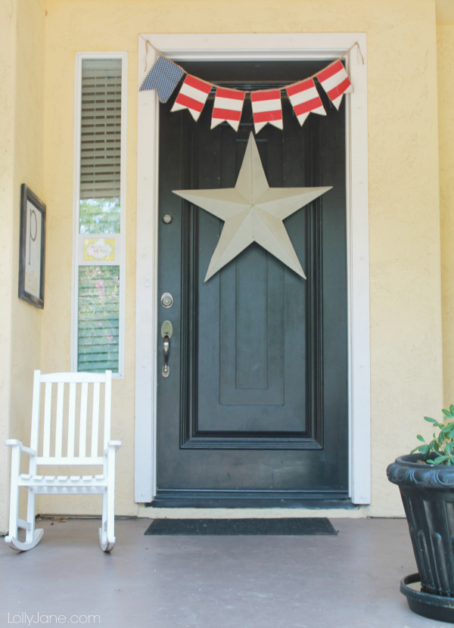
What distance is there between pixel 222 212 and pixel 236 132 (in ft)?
1.54

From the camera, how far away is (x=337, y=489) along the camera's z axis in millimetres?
2932

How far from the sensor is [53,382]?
2549 mm

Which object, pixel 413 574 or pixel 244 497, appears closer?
pixel 413 574

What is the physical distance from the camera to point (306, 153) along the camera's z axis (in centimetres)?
311

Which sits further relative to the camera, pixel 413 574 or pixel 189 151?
pixel 189 151

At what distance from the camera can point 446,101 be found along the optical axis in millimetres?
3182

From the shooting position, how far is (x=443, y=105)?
3184 millimetres

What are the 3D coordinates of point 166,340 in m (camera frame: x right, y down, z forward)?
(-0.31, 0.14, 3.00)

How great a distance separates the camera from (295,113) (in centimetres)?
299

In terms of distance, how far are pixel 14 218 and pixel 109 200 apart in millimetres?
536

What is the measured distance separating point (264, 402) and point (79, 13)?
7.47 ft

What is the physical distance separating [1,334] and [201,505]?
50.2 inches

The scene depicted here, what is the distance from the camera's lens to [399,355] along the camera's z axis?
2.94 meters

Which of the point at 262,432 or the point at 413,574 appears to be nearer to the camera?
the point at 413,574

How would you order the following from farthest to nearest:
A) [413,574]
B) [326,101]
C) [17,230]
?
[326,101] > [17,230] > [413,574]

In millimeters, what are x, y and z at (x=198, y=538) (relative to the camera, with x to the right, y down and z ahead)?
(-125, 986, 2547)

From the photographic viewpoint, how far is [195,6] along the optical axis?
10.0 feet

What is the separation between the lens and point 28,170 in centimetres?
283

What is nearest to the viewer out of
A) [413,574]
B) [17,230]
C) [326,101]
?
[413,574]

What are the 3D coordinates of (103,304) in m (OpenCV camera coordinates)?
(-0.64, -0.05, 2.99)

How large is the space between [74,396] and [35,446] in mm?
267

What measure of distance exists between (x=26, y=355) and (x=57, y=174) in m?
0.96
